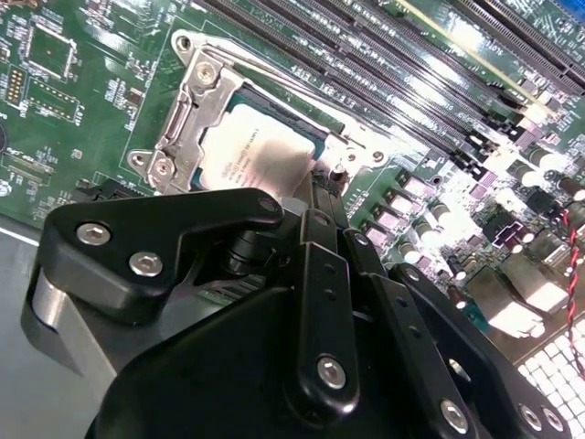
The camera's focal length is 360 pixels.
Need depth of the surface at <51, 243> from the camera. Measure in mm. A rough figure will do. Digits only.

70

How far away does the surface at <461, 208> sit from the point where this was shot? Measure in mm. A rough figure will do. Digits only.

179

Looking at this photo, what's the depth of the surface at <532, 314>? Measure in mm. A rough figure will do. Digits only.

176

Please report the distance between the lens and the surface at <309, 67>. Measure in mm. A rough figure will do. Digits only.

143

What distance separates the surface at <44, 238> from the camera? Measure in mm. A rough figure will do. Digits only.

72

